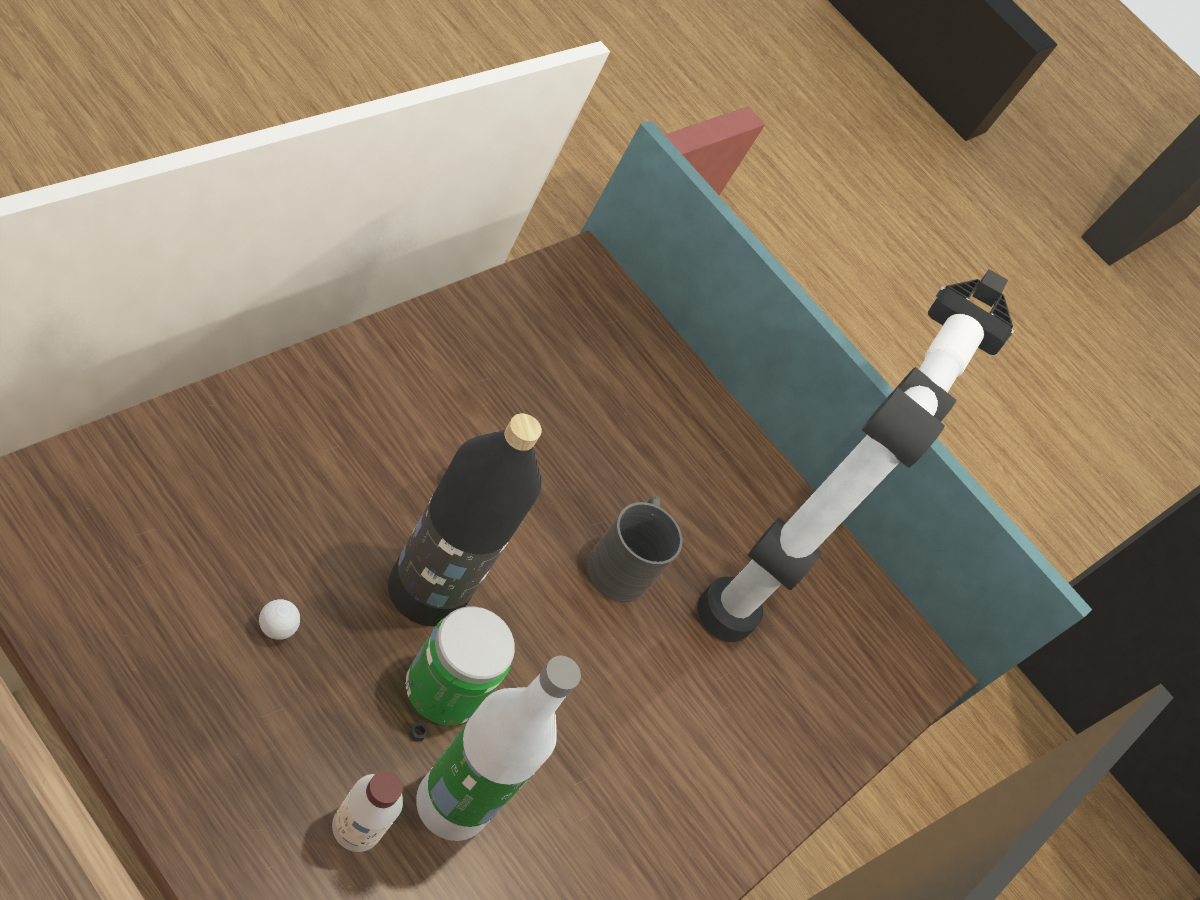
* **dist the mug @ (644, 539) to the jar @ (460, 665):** 0.35 metres
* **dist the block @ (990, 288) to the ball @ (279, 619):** 0.92 metres
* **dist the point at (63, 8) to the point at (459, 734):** 2.43 metres
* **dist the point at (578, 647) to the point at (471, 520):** 0.28 metres
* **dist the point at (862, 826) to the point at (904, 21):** 2.60 metres
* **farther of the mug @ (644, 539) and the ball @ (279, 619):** The mug
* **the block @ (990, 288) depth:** 1.65 metres
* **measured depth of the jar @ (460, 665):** 1.29 metres
